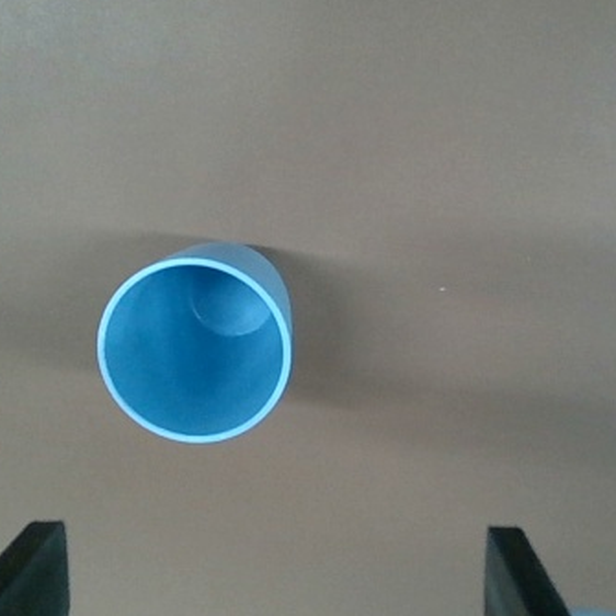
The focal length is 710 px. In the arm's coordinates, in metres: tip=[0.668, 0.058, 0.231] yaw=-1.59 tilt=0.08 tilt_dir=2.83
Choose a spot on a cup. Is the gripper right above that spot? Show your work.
Cup: at (193, 346)
Going straight down, the gripper lands at: (315, 312)
Gap right in the picture ≈ -0.064 m
Gap up in the picture ≈ -0.012 m
Picture right, in the arm's axes = (cos(yaw), sin(yaw)) = (cos(-1.59), sin(-1.59)) = (-0.019, -1.000)
Picture up, in the arm's axes = (-sin(yaw), cos(yaw)) = (1.000, -0.019)
Move = gap right * picture right + gap up * picture up = -0.064 * (-0.019, -1.000) + (-0.012) * (1.000, -0.019) = (-0.011, 0.064) m
Goal = tip + move = (0.668, 0.058) + (-0.011, 0.064) = (0.657, 0.122) m
Distance to move = sqrt((-0.011)^2 + 0.064^2) = 0.065 m
Lined up (within 0.02 m)? 0.065 >= 0.02, so no
